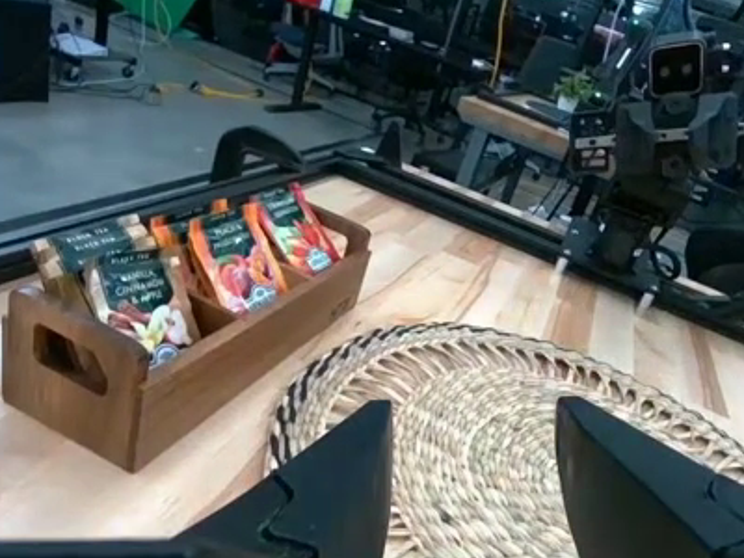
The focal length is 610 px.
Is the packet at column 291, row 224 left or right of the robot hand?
left
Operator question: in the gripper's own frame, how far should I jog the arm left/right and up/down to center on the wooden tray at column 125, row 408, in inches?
left 5.7 / down 2.8
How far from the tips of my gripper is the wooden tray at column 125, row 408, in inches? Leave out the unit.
8.4
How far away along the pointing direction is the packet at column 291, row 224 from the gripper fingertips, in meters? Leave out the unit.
0.329
